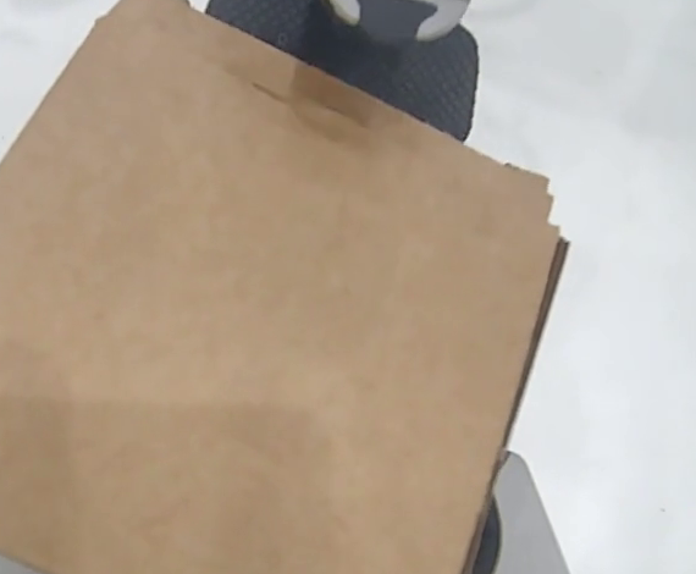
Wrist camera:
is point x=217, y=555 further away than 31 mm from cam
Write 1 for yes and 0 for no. 1
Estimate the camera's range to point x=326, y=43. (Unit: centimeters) about 16.2 cm
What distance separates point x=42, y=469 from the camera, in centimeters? about 6.1 cm
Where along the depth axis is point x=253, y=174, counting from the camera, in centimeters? about 9.2 cm
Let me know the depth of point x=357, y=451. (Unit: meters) about 0.081 m
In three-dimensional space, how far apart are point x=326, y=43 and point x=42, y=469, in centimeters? about 13.1 cm
